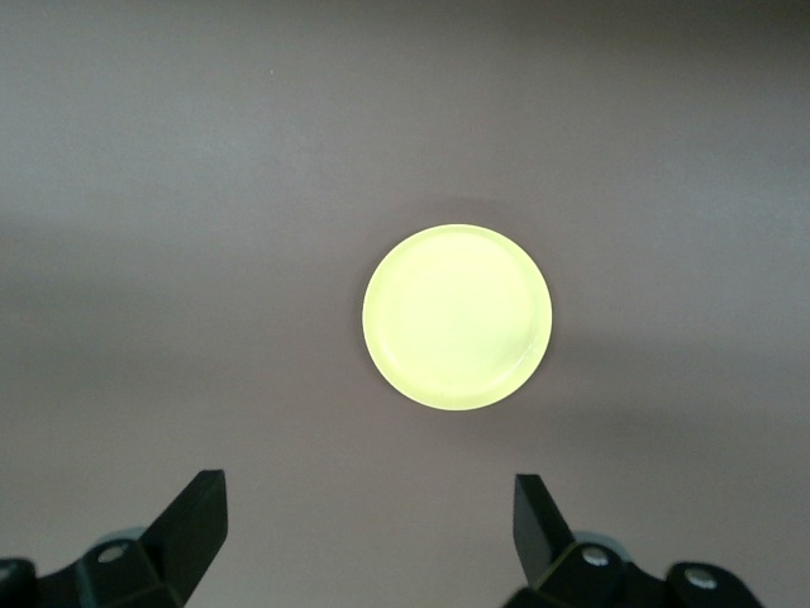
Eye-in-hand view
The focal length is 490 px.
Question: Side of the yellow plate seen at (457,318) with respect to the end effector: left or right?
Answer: right

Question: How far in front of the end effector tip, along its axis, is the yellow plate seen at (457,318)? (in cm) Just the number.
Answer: 33.3

